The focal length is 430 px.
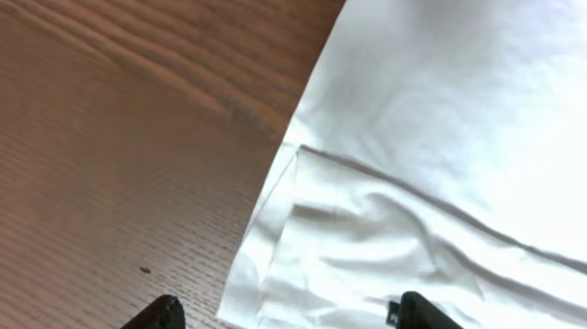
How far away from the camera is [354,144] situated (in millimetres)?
253

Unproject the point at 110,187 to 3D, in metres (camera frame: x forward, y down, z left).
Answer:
(0.255, 0.014, 0.112)

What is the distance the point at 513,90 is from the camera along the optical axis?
252mm

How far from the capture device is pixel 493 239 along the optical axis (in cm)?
25.1

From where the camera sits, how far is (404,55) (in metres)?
0.253

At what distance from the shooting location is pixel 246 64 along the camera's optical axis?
0.255m

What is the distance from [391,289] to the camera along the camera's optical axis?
0.822ft

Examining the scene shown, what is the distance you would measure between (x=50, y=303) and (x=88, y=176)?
82mm

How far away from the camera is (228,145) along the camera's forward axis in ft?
0.835

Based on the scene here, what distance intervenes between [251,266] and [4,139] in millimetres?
173

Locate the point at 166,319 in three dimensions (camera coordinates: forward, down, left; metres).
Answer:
(0.083, 0.031, 0.025)

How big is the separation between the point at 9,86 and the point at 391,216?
24.7 cm

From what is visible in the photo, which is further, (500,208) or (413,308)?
(500,208)

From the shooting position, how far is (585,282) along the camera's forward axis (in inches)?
9.83

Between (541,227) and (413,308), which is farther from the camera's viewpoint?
(541,227)

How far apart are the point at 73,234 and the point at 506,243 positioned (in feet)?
0.851

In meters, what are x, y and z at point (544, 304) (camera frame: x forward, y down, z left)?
(0.250, 0.082, -0.146)

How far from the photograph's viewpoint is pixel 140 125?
25.5cm

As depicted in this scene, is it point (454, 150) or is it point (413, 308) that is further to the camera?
point (454, 150)

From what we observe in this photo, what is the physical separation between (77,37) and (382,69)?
187 millimetres

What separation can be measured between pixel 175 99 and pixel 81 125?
0.061 metres
